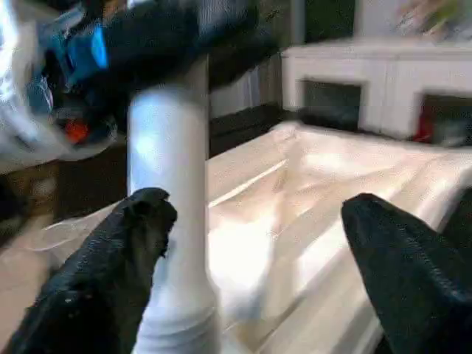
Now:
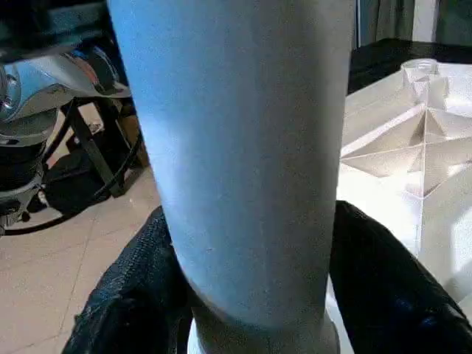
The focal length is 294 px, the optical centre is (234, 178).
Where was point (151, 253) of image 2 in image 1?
on the gripper
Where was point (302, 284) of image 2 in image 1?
on the gripper
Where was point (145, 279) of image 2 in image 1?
on the gripper
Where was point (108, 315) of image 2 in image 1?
on the gripper
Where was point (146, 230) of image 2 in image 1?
on the gripper
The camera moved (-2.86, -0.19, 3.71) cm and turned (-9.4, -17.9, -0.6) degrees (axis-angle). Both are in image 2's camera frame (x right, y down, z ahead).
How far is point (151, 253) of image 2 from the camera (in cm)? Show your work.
Match in image 1: it moves with the camera, so can't triangulate
Estimated depth ≈ 7.2 cm
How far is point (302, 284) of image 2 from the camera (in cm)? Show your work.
Match in image 1: it moves with the camera, so can't triangulate
Estimated depth ≈ 7.3 cm
